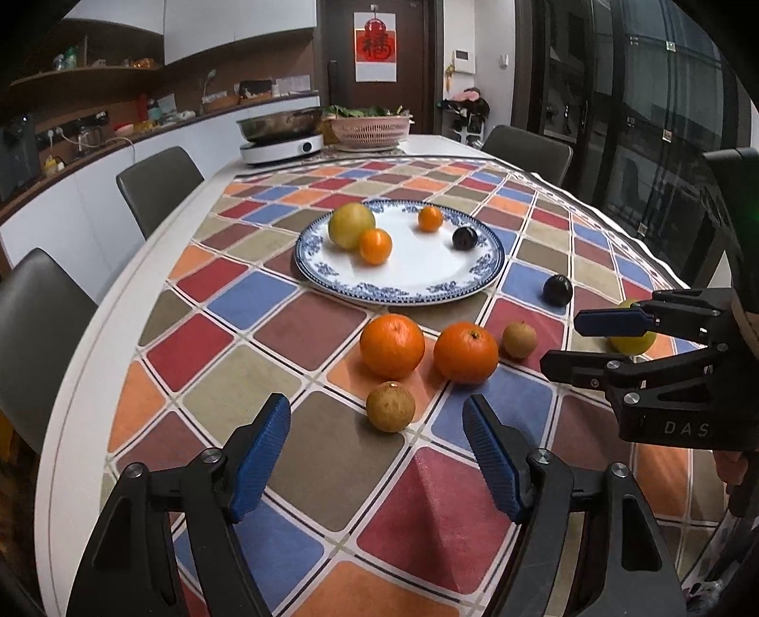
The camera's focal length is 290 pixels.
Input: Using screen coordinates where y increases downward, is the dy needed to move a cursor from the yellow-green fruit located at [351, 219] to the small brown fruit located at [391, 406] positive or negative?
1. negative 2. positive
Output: 2. positive
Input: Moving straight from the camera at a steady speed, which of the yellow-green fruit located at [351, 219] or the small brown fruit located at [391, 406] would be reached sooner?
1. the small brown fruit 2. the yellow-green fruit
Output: 1. the small brown fruit
